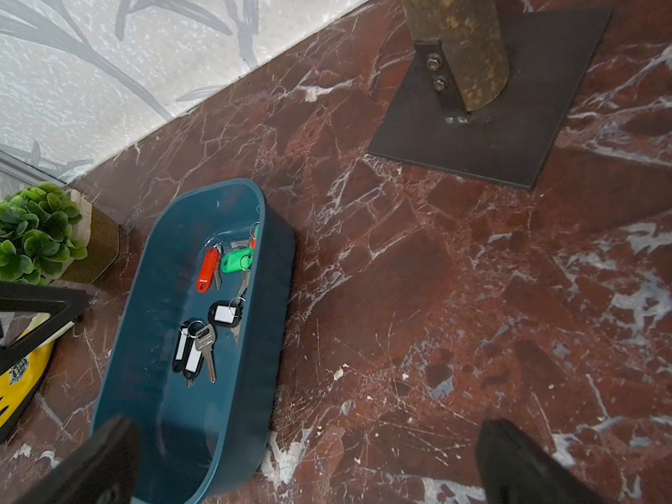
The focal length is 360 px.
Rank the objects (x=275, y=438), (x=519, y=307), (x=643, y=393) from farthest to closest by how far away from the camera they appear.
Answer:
(x=275, y=438) → (x=519, y=307) → (x=643, y=393)

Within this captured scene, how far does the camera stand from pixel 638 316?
211mm

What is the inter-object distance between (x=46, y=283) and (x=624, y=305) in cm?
57.2

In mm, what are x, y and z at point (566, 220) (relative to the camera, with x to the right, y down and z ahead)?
(147, -20, 243)

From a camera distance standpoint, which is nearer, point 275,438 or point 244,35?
point 275,438

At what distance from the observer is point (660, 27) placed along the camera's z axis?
253mm

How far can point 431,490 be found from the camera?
23.0cm

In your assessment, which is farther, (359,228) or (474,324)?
(359,228)

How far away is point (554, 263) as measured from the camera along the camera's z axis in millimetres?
238

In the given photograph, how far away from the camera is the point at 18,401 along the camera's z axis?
48.1 cm

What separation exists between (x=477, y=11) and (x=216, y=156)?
35.5 centimetres

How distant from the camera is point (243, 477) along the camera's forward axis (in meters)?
0.270

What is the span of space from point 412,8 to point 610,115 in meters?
0.149

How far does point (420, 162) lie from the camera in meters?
0.307

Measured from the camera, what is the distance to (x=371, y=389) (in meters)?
0.267

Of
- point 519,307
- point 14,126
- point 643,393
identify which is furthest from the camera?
point 14,126

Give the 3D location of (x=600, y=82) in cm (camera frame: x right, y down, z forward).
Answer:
(18.4, -11.2, 26.0)

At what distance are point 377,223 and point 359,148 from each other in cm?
8.3

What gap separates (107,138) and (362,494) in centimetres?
71.8

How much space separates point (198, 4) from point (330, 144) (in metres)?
0.286

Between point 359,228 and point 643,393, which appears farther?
point 359,228

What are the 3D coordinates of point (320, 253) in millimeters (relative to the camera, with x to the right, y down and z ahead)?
(-16, 1, 331)

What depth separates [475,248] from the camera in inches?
10.42
